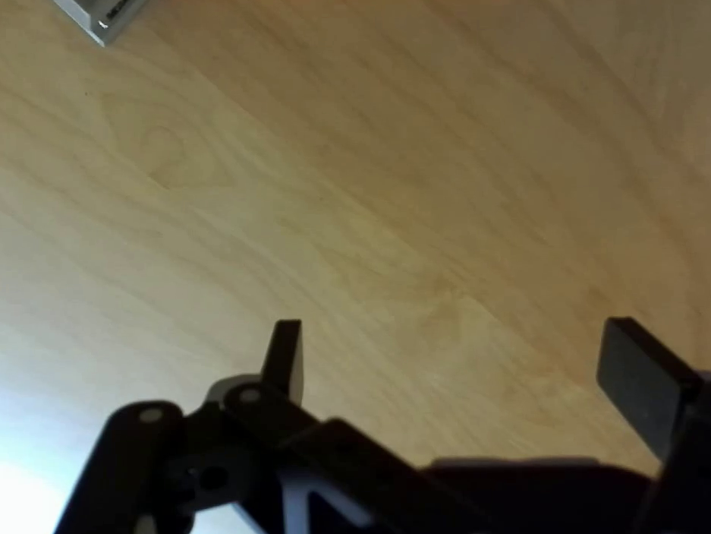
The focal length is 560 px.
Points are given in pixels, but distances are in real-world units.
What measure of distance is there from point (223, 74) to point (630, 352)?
312mm

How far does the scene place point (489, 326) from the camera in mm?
462

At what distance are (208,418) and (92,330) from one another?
34.6cm

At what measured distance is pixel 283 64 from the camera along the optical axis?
0.370 m

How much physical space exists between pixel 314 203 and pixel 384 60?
0.110 metres

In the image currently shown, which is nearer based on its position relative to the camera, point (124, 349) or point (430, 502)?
point (430, 502)

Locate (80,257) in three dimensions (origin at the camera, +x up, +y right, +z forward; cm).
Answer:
(0.7, -19.6, 39.6)

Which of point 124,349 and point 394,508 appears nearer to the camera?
point 394,508

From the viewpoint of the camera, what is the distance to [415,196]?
414 mm

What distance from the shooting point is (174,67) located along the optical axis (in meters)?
0.362

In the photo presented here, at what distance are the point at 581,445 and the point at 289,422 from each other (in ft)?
1.615

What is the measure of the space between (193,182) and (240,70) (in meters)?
0.083

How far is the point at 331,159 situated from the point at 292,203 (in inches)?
1.70

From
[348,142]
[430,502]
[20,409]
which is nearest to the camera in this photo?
[430,502]

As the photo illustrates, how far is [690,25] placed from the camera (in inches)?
15.73

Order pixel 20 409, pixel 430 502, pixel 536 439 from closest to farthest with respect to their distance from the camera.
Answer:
pixel 430 502, pixel 20 409, pixel 536 439

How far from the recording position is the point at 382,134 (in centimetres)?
39.5

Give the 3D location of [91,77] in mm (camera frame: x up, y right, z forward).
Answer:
(122, -169, 356)

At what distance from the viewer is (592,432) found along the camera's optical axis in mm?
516

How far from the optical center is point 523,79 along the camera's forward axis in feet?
1.297

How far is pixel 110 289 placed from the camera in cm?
40.8

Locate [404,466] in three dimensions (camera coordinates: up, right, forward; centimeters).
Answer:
(-3.1, 0.8, 8.7)

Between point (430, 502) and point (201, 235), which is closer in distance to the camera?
point (430, 502)
